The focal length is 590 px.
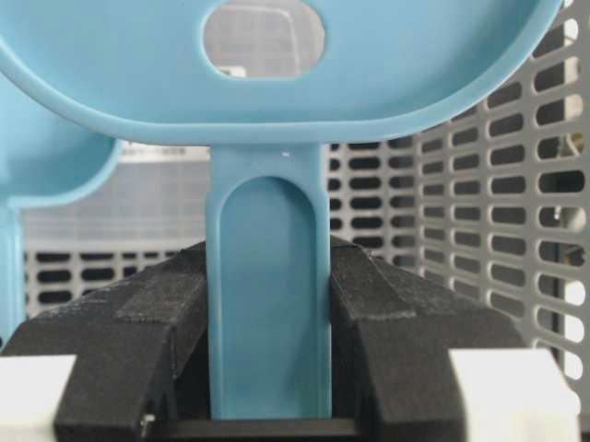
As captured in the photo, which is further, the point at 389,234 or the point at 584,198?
the point at 389,234

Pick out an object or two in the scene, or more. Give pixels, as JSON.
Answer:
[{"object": "handle", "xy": [266, 295]}]

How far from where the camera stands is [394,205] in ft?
1.407

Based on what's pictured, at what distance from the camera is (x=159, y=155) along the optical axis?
0.345 meters

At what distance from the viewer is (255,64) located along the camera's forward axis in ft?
1.173

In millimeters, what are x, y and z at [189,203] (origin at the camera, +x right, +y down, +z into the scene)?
(-57, -8, 350)

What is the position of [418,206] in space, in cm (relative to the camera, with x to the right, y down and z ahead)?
(9.1, -0.7, 40.1)

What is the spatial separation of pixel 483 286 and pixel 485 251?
0.064 ft

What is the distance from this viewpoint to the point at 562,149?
406mm

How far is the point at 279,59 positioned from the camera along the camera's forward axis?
360 mm

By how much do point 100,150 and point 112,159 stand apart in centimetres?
1.3

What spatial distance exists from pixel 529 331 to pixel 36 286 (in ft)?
0.976

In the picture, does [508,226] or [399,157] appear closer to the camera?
[508,226]

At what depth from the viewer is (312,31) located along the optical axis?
0.359m

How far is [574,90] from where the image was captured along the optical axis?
0.797 feet

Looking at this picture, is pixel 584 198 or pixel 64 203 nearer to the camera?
pixel 584 198

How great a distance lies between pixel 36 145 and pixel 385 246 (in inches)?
9.34

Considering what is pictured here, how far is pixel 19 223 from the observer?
29.4cm
